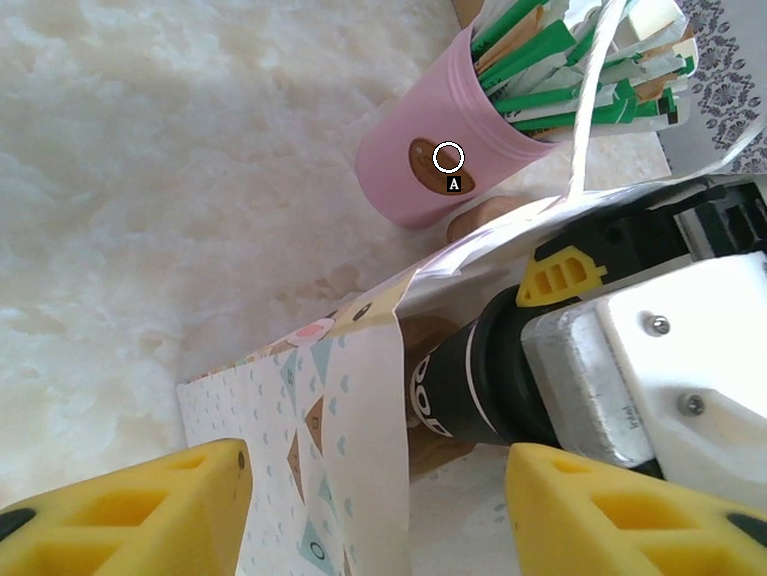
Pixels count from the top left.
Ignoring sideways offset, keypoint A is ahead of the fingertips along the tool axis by 27.3 centimeters.
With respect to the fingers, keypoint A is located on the right.
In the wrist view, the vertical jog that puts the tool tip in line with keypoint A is 1.1 centimeters up.
